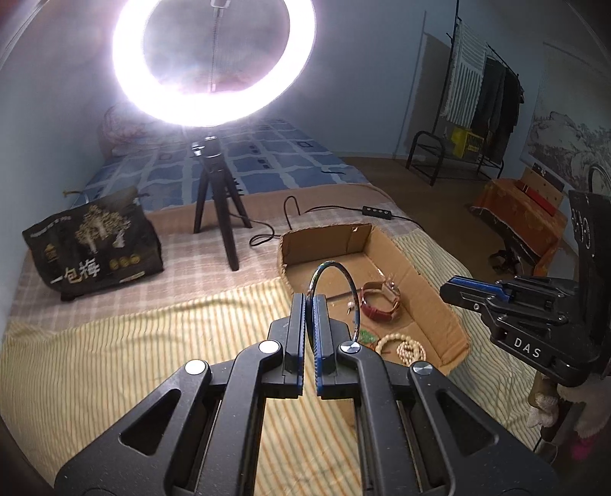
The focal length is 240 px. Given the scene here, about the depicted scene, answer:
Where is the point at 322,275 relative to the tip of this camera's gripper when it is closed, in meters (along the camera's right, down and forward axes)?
(0.025, 0.017, 0.226)

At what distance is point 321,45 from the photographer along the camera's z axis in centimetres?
119.8

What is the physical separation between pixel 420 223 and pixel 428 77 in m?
1.538

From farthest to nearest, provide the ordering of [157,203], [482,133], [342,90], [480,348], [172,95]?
[482,133]
[342,90]
[157,203]
[480,348]
[172,95]

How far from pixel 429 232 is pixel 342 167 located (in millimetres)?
684

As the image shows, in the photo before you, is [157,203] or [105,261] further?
[157,203]

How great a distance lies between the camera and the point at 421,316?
0.298 metres

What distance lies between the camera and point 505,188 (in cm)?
115.4

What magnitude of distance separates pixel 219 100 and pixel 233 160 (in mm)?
545

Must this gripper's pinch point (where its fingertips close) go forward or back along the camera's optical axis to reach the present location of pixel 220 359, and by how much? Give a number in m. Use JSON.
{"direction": "forward", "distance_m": 0.110}

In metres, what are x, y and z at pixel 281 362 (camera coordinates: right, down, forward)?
(-0.009, 0.043, 0.075)

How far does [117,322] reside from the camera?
9.37 inches

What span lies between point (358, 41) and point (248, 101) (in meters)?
1.668

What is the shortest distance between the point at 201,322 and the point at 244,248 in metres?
0.162

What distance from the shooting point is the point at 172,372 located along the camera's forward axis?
0.213 meters

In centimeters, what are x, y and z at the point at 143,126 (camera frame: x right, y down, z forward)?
(-69.2, -48.9, 73.8)

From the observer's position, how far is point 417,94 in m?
1.662

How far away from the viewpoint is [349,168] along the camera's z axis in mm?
784

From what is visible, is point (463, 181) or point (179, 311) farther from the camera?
point (463, 181)

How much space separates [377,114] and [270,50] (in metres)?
1.815

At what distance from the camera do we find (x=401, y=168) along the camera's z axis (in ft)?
6.140

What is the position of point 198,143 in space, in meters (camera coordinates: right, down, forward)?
(-0.150, -0.138, 0.286)

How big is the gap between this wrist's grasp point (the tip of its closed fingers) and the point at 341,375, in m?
0.063

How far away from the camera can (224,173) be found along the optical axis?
1.078 ft

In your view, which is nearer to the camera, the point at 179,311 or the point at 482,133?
the point at 179,311

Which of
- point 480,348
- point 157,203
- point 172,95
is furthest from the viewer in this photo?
point 157,203

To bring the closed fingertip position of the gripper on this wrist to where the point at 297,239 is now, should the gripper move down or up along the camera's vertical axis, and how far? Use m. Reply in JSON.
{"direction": "up", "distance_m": 0.037}
